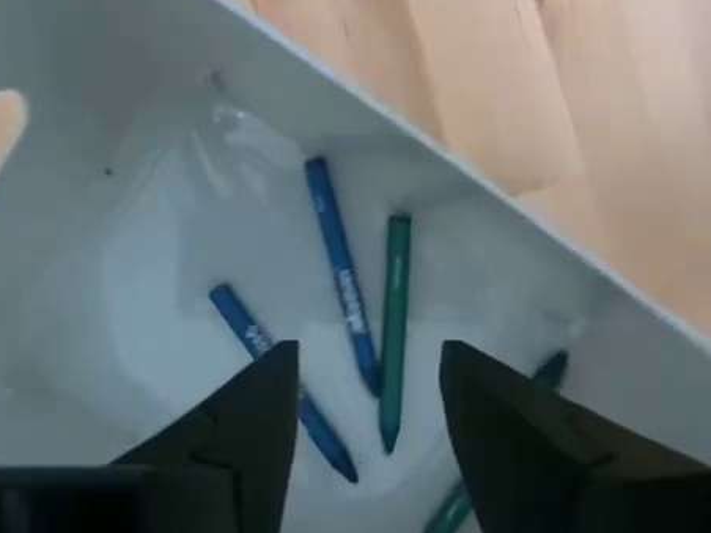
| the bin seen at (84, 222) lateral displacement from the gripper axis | left: 9.8cm |
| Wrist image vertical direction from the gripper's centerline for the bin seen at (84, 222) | up |
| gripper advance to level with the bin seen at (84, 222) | 7.7cm |
